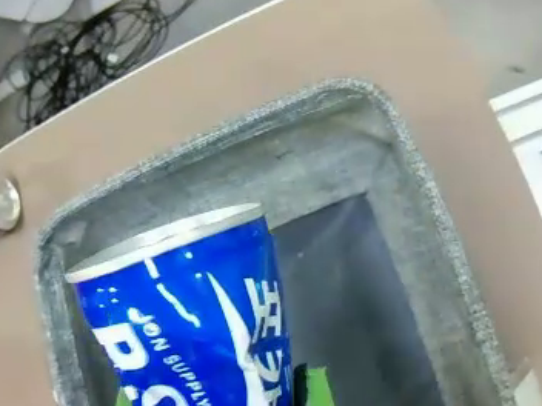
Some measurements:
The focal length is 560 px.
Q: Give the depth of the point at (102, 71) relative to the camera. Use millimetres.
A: 1539 mm
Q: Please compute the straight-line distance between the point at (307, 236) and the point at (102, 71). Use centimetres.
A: 136.3 cm
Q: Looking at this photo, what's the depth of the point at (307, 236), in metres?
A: 0.337 m
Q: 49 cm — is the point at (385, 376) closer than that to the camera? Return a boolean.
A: true
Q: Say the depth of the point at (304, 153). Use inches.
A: 12.7 in
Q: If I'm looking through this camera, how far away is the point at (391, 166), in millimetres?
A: 315 mm
